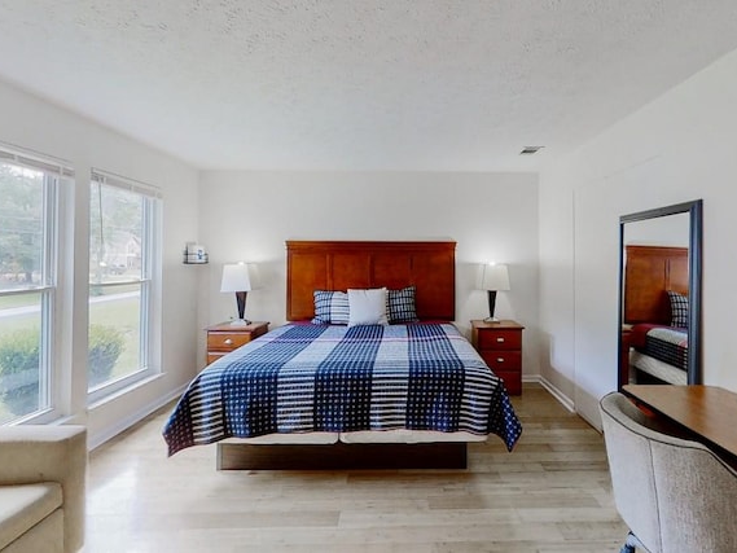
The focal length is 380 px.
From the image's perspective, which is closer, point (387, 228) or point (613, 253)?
point (613, 253)

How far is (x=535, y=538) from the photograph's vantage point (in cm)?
185

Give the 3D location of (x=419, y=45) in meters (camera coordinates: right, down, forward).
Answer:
(0.24, -1.10, 1.81)

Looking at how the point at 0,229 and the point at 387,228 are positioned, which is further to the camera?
the point at 387,228

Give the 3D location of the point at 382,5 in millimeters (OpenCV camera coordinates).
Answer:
(59, -1093, 1533)

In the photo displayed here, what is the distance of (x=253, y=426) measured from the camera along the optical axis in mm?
2256

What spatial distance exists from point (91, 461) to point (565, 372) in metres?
3.96

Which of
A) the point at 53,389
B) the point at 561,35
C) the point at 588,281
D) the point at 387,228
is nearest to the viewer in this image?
the point at 561,35

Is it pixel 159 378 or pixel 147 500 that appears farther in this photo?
pixel 159 378

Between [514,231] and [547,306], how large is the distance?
35.9 inches

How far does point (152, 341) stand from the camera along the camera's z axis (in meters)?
3.68

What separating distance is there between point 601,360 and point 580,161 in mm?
1730

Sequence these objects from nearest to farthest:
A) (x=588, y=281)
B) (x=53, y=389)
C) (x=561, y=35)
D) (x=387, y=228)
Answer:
(x=561, y=35)
(x=53, y=389)
(x=588, y=281)
(x=387, y=228)

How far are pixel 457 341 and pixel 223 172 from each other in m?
3.19

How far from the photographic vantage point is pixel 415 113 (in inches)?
104

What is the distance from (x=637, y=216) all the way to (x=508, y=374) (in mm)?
1977

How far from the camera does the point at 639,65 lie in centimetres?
196

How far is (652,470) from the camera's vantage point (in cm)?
120

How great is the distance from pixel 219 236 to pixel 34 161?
2.02 meters

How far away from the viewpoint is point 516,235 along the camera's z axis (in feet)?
14.2

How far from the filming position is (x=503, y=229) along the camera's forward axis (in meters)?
4.32

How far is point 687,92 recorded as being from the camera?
212 centimetres

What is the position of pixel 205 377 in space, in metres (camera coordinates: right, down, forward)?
(-0.99, 0.61, 2.33)
